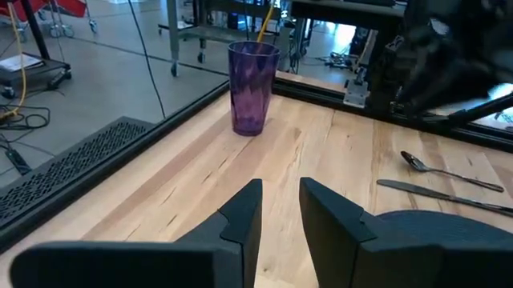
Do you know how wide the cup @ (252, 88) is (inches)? About 2.8 in, judging by the image.
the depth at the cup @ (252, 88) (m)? 0.441 m, roughly.
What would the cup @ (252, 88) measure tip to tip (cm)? It measures roughly 16.9 cm.
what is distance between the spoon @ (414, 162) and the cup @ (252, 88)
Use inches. approx 12.4 in
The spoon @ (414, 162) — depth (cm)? It's 45.9 cm away.
